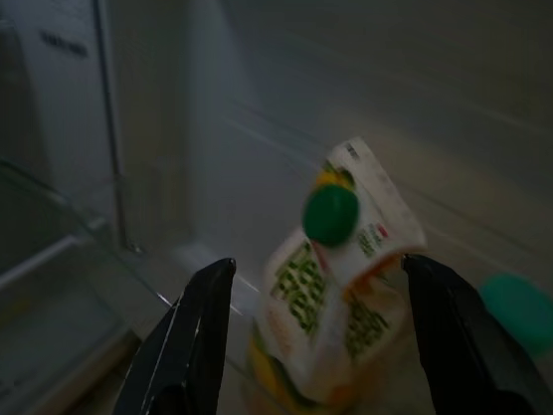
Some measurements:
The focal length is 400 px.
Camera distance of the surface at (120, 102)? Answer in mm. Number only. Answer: 311
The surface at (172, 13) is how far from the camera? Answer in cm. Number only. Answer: 28.9
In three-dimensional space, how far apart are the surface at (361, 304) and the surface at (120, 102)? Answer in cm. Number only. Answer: 24.3
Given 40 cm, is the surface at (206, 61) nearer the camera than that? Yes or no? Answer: yes
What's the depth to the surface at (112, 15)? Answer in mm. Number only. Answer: 273
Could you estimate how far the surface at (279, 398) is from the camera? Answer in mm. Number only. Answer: 217
